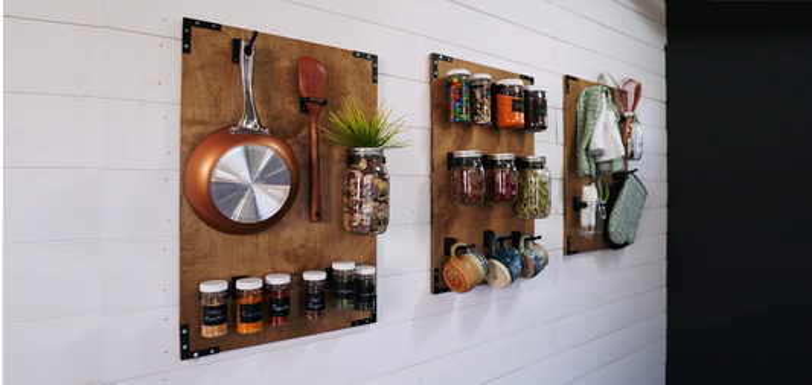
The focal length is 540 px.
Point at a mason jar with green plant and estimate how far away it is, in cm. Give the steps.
Pixel: (364, 165)
Endpoints: (355, 102), (367, 233)
Size in pixels = √((367 - 355)² + (233 - 102)²) = 132 px
Real size ≈ 26.5 cm
Distance = focal length · real size / size in pixels = 540 · 26.5 / 132 = 108.4 cm
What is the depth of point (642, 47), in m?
2.00
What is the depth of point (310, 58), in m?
1.08
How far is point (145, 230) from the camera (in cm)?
94.9
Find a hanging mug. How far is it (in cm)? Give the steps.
Pixel: (503, 265)
Endpoints: (503, 239), (503, 288)
Size in pixels = 288 - 239 = 49 px
Real size ≈ 12.1 cm
Distance = focal length · real size / size in pixels = 540 · 12.1 / 49 = 133.3 cm
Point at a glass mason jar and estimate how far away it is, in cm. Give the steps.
Pixel: (366, 192)
Endpoints: (366, 148), (366, 233)
Size in pixels = 233 - 148 = 85 px
Real size ≈ 17.0 cm
Distance = focal length · real size / size in pixels = 540 · 17.0 / 85 = 108.0 cm
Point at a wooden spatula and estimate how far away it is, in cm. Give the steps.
Pixel: (314, 107)
Endpoints: (311, 58), (317, 221)
Size in pixels = √((317 - 311)² + (221 - 58)²) = 163 px
Real size ≈ 32.6 cm
Distance = focal length · real size / size in pixels = 540 · 32.6 / 163 = 108.0 cm
